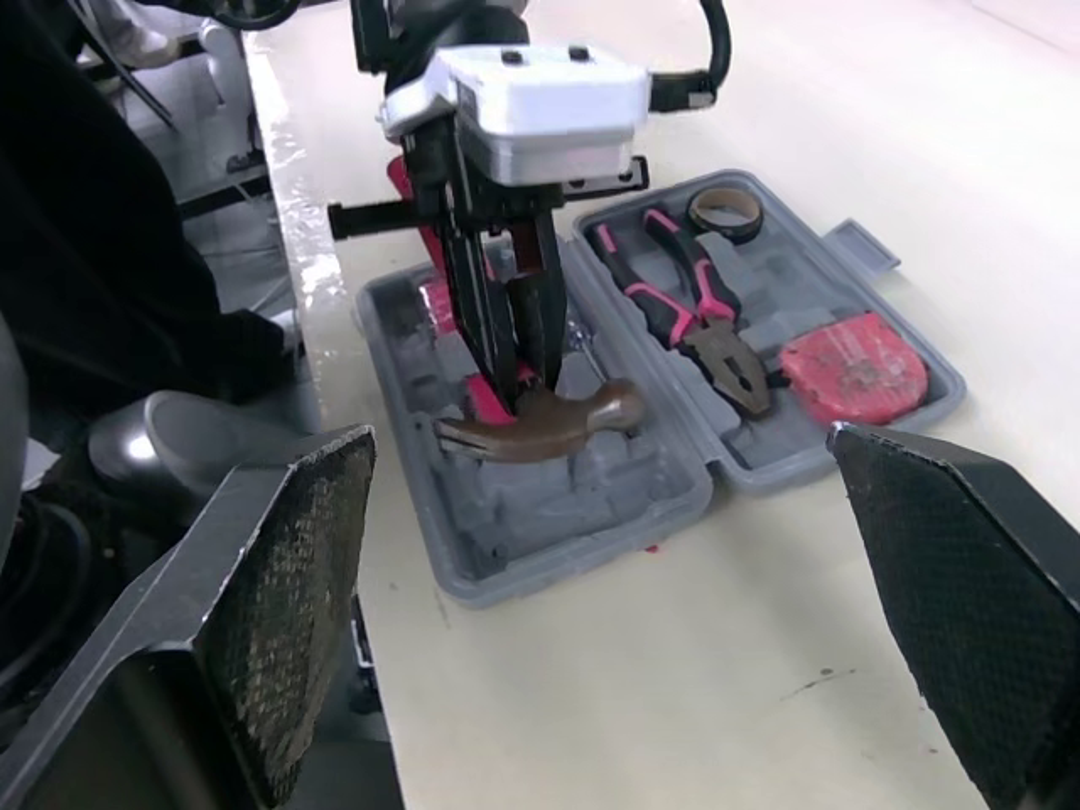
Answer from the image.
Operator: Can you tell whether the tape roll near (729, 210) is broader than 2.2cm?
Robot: yes
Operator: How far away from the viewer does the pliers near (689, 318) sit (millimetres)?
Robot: 323mm
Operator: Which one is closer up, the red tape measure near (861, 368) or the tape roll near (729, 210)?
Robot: the red tape measure
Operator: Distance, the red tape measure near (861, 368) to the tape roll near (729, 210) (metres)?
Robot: 0.135m
